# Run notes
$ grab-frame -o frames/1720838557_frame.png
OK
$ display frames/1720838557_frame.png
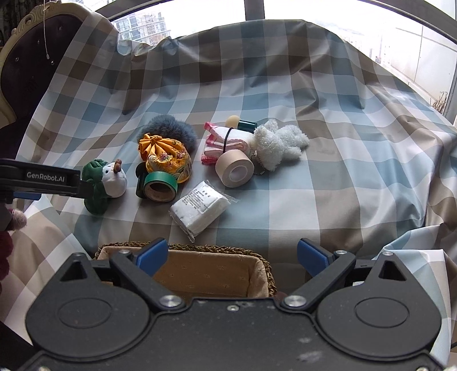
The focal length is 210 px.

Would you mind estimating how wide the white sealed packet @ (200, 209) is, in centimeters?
6.2
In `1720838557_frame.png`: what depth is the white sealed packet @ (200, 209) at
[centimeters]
24.7
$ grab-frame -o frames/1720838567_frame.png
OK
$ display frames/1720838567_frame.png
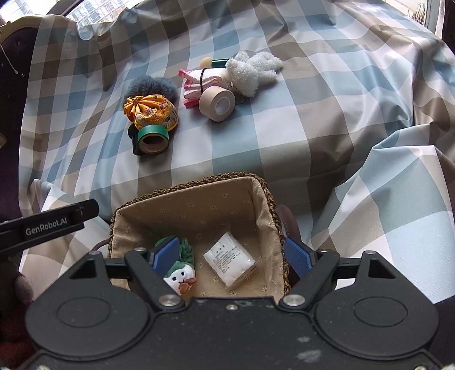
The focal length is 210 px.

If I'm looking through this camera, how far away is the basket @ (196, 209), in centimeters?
29.3
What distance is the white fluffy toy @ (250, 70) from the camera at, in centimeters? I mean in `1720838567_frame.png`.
27.9
